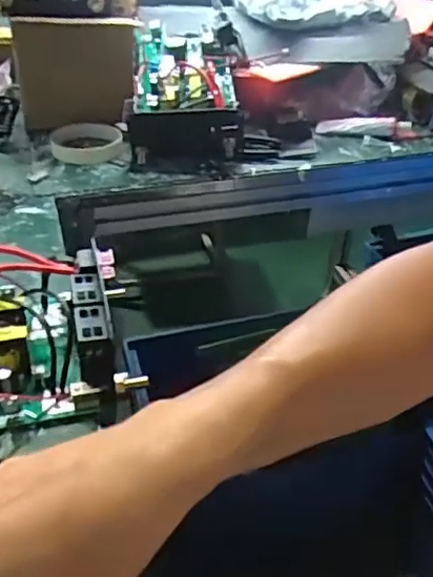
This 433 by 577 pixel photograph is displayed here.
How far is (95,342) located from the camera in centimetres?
40.7

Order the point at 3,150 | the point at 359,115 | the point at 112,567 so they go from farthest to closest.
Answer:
1. the point at 359,115
2. the point at 3,150
3. the point at 112,567

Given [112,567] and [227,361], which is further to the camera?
[227,361]

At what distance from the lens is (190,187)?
0.687 metres

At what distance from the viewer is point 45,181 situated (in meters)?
0.660

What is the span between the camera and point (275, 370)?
28.0 centimetres

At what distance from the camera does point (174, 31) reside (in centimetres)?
85.9

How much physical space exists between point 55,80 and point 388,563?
971 millimetres

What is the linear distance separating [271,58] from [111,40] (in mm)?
243

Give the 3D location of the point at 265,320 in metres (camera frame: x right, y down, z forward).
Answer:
(0.101, 0.064, 1.236)

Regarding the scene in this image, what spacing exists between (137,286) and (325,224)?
78.3 centimetres

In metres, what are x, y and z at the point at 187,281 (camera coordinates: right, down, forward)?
(-0.080, -0.022, 1.680)

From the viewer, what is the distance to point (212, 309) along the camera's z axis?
1650 mm

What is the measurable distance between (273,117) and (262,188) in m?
0.169

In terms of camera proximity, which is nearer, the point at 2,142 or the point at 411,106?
the point at 2,142

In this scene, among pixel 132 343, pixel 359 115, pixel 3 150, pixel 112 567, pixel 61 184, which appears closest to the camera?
pixel 112 567

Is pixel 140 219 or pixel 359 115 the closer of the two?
pixel 140 219

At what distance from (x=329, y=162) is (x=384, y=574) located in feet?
2.525

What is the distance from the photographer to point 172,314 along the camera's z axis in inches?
64.27

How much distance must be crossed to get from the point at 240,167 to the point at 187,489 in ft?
1.681

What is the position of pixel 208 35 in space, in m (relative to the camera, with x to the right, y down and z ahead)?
(-0.011, -0.345, 0.811)

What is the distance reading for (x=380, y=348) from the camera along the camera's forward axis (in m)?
0.306

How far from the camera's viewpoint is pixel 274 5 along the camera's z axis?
85.1 centimetres
